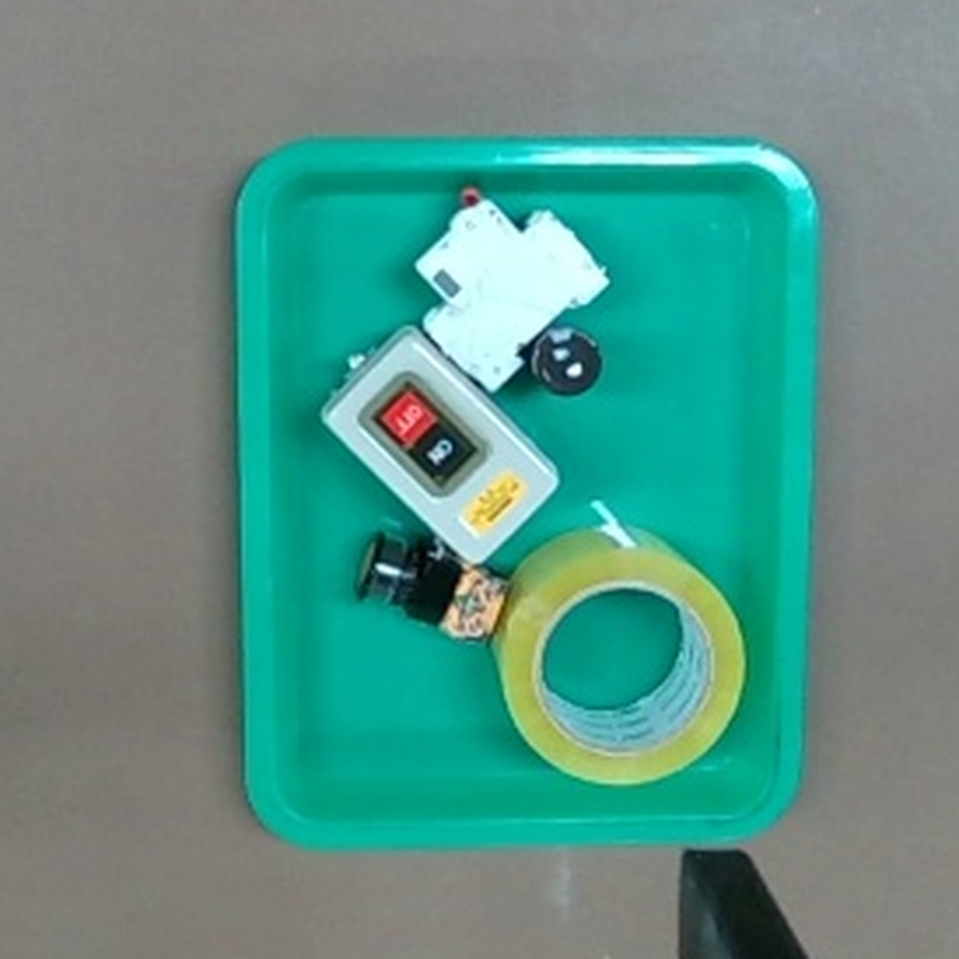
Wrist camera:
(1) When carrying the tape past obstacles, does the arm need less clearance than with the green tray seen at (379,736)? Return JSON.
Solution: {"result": "yes"}
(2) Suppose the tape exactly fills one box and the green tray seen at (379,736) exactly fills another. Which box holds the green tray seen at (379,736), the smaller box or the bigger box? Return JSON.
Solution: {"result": "the bigger box"}
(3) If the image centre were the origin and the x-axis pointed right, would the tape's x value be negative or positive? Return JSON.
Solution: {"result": "positive"}
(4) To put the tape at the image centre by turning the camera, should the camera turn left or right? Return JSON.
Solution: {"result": "right"}
